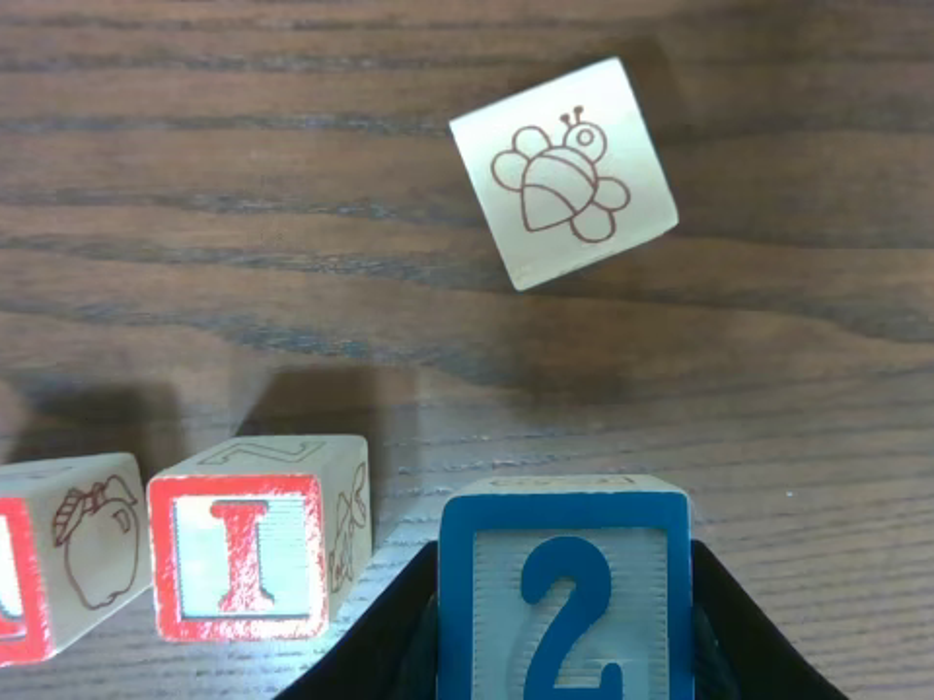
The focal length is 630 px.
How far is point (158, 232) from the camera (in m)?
0.13
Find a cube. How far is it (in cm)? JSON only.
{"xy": [257, 508], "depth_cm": 10.7}
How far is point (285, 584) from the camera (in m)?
0.11
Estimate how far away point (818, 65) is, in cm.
13.4
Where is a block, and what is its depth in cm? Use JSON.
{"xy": [565, 547], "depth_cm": 7.4}
